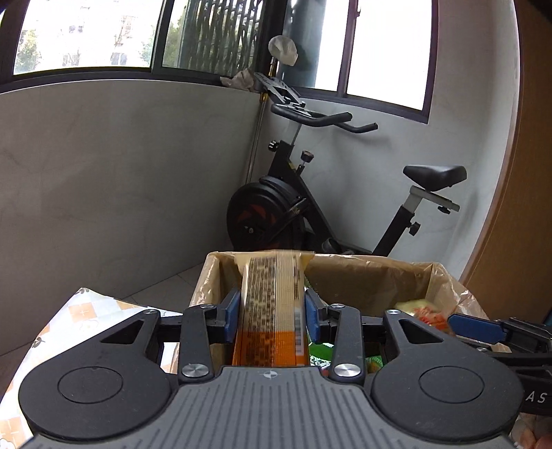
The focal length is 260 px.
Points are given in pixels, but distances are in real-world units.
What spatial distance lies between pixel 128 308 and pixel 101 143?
2.350 ft

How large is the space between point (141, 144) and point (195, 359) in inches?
43.94

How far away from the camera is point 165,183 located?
1132 mm

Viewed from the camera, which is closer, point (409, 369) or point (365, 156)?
point (409, 369)

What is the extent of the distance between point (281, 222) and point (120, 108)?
873mm

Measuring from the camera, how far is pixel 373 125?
1.054 metres

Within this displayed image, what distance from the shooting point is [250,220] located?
1358 mm

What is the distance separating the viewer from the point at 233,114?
1298 mm

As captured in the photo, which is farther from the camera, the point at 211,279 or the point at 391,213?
the point at 391,213

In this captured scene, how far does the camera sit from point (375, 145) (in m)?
1.153

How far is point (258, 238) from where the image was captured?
53.26 inches

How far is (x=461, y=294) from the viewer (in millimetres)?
252

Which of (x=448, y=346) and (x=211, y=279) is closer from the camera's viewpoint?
(x=448, y=346)

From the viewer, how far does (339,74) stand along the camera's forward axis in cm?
126.9

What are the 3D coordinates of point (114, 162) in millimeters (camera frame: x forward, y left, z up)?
(881, 645, 289)

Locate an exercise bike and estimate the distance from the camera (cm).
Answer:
(310, 207), 116.4 cm

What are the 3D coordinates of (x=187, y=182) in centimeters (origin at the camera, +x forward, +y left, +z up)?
(124.1, 43.4, 25.8)

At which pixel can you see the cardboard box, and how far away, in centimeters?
[362, 276], 29.9 centimeters

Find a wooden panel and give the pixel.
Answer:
(518, 225)

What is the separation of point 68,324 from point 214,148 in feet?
3.693
